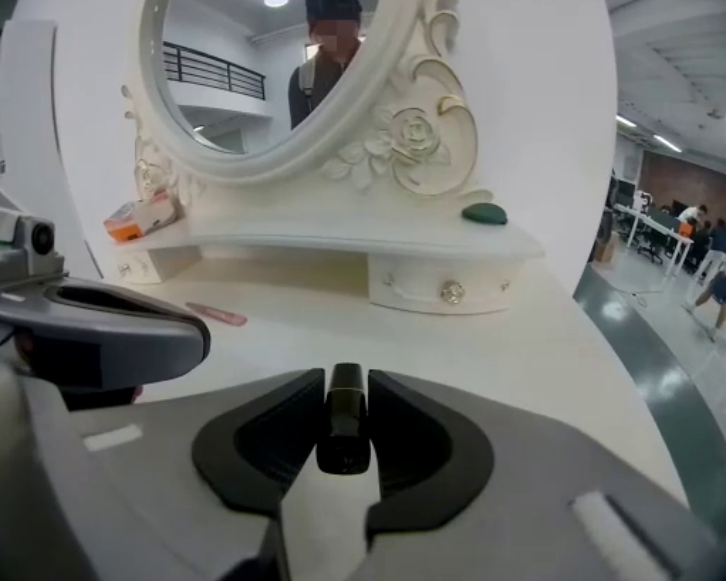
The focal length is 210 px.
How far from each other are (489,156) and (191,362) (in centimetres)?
35.8

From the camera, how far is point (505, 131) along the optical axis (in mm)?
212

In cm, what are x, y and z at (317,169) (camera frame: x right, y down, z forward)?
(-6.4, -17.3, 27.4)

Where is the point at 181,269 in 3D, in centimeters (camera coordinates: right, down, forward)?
(-35.9, -3.6, 34.1)

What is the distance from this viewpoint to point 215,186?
11.83 inches

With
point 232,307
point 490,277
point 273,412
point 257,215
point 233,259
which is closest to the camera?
point 273,412

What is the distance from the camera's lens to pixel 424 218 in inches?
10.26

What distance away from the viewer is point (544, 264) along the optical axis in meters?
0.344

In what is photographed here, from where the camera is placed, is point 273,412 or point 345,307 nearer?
point 273,412

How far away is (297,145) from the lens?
244mm

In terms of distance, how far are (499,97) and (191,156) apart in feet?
1.559

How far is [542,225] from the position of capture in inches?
11.64

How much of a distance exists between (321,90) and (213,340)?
14.01 inches

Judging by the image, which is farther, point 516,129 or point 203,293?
point 203,293

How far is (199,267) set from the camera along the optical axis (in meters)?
0.351

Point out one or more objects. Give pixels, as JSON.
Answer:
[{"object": "mirror", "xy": [267, 29]}]

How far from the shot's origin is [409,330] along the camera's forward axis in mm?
226

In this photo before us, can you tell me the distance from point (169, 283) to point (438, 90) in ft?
1.705
